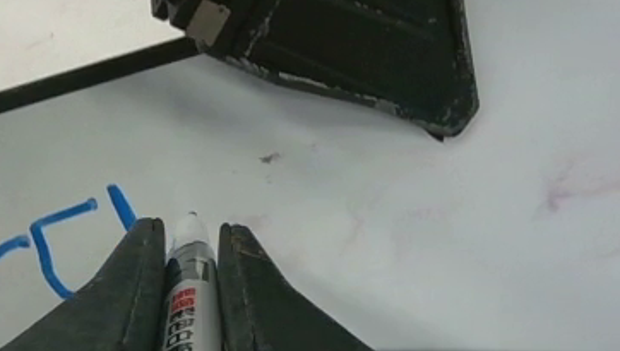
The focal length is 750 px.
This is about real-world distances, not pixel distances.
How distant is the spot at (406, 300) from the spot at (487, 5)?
Approximately 3.5 inches.
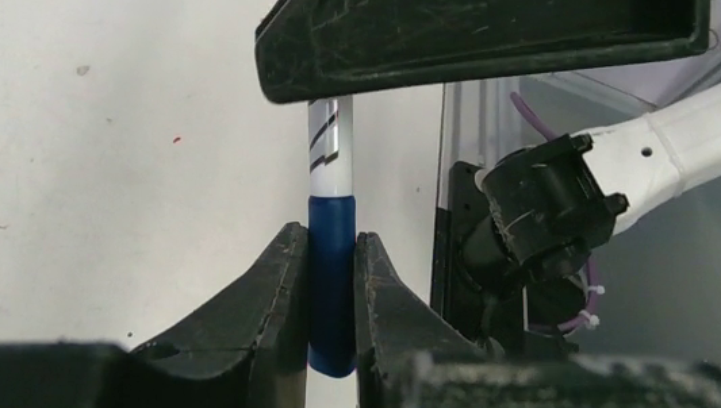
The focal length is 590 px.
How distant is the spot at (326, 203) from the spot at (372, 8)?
Approximately 1.8 inches.
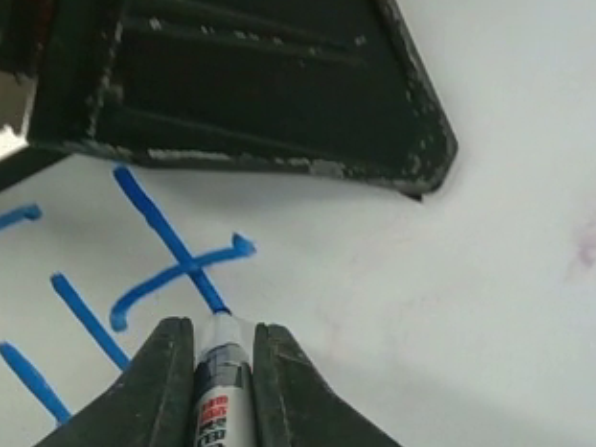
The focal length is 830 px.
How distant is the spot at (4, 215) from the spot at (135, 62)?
Approximately 2.1 inches.
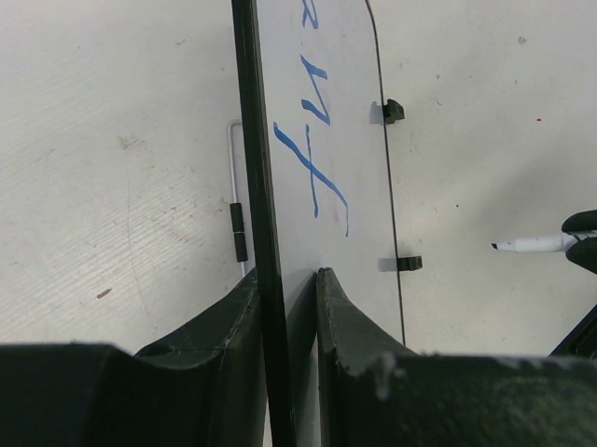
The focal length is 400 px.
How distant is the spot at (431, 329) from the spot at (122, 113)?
Approximately 14.3 inches.
